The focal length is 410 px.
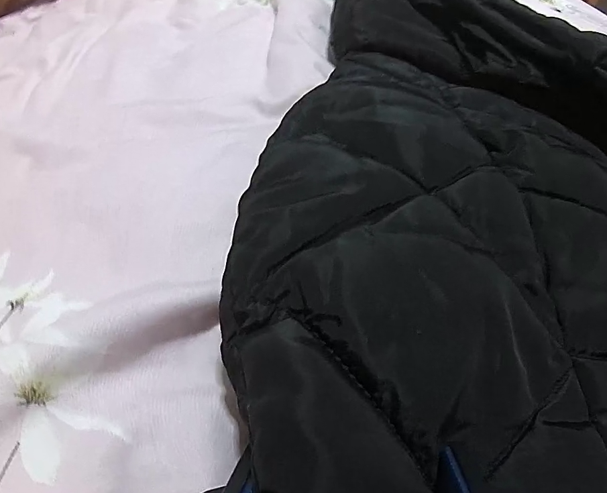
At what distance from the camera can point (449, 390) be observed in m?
0.111

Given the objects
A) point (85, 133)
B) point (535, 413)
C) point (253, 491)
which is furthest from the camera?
point (85, 133)

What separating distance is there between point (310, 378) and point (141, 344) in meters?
0.070

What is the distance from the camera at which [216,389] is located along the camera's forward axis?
0.433 feet

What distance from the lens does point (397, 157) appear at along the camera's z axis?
187 millimetres

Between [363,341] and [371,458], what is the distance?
3.5 cm

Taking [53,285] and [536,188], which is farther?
[536,188]

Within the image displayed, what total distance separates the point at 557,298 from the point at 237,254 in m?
0.136

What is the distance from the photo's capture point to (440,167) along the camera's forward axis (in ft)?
0.616

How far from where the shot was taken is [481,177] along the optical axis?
18.6cm

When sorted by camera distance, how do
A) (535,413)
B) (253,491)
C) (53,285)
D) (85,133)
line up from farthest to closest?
(85,133), (53,285), (535,413), (253,491)

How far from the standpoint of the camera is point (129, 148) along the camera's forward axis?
0.236 meters

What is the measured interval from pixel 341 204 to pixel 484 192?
0.071 metres

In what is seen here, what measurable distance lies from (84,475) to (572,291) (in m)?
0.208

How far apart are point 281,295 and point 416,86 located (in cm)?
18.8

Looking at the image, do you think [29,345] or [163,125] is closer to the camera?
[29,345]

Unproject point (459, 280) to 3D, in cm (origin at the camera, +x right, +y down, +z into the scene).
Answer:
(5.5, 1.1, 13.9)

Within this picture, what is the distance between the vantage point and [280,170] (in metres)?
0.182

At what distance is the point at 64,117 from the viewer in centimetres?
26.6

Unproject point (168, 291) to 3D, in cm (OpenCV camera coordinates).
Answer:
(-5.3, 1.5, 15.6)

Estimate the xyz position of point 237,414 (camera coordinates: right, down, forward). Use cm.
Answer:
(-2.3, 5.4, 12.7)

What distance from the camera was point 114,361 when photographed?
13.5 cm
